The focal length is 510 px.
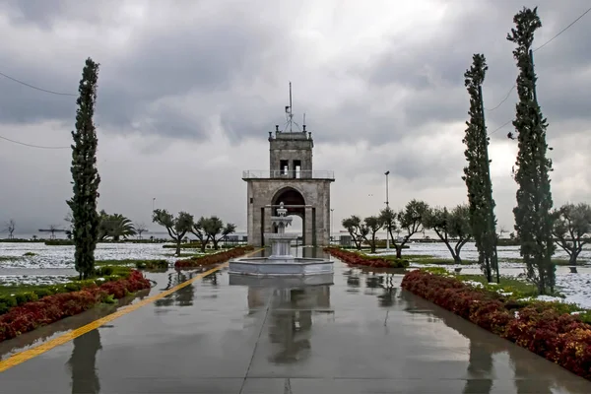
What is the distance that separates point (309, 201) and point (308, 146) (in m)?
7.55

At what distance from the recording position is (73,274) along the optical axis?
67.7ft

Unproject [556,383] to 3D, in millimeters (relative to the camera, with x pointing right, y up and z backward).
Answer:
(3006, -2154, -5941)

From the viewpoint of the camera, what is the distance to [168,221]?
3809 centimetres

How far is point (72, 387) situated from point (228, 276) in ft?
48.0

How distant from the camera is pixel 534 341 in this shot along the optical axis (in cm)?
750

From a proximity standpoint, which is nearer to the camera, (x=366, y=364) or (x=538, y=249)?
(x=366, y=364)

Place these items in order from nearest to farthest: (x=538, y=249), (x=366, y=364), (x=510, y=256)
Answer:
(x=366, y=364)
(x=538, y=249)
(x=510, y=256)

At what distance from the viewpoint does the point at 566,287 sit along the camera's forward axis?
1578 cm

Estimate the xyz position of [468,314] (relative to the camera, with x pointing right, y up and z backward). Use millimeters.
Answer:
(3522, -2398, -10492)

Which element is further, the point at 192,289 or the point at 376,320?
the point at 192,289

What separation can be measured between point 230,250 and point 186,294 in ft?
77.6

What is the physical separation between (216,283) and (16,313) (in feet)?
28.7

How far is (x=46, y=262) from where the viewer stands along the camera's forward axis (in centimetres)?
2936

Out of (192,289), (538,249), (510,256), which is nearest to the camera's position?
(538,249)

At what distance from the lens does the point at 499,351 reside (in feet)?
24.9

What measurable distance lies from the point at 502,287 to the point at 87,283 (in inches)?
432

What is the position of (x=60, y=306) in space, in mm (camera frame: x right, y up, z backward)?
(-4787, -2238, -10492)

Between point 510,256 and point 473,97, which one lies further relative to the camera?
point 510,256

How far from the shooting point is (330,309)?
11.4 m

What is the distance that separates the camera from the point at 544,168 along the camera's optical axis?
1269cm

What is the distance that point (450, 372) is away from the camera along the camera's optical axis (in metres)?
6.34

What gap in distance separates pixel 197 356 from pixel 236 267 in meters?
14.5
